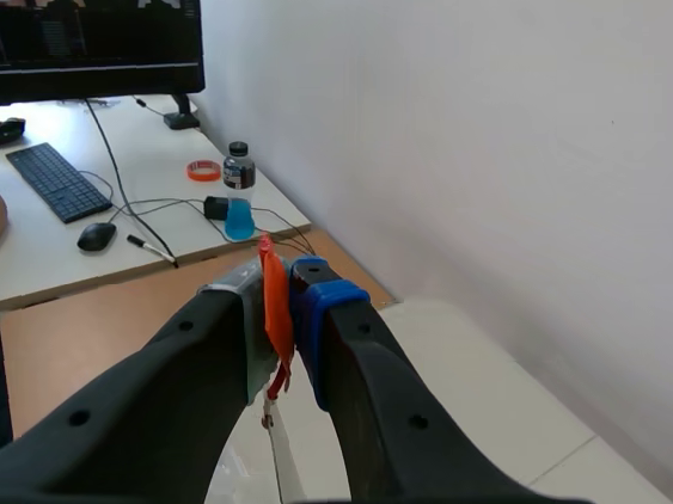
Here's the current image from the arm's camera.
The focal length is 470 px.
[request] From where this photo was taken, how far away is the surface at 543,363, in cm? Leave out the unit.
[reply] 72.2
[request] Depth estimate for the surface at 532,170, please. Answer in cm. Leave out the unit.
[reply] 65.6
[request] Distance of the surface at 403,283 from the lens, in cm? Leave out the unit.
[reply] 96.3
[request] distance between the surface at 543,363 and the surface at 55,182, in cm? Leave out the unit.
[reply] 115.9
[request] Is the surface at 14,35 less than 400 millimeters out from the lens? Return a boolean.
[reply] False
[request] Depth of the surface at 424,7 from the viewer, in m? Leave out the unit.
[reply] 0.740
